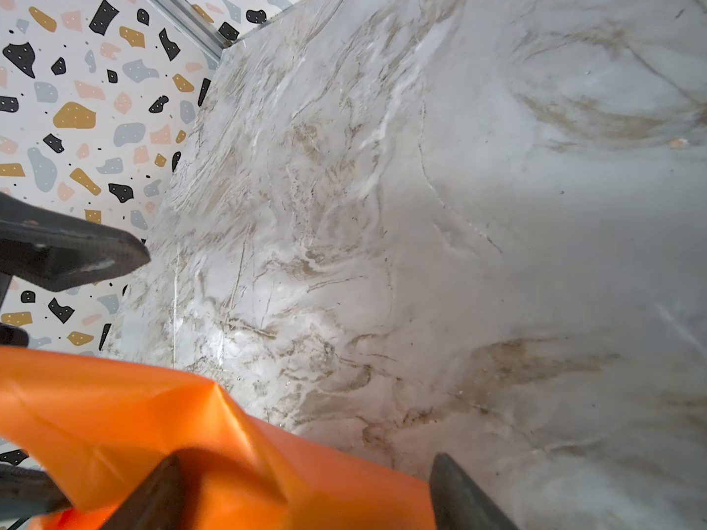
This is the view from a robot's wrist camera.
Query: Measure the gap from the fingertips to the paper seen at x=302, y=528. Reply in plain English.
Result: The Euclidean distance from the gripper fingertips to the paper seen at x=302, y=528 is 2.2 cm.
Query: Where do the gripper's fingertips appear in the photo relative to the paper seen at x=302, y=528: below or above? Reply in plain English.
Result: In the photo, the gripper's fingertips are above the paper seen at x=302, y=528.
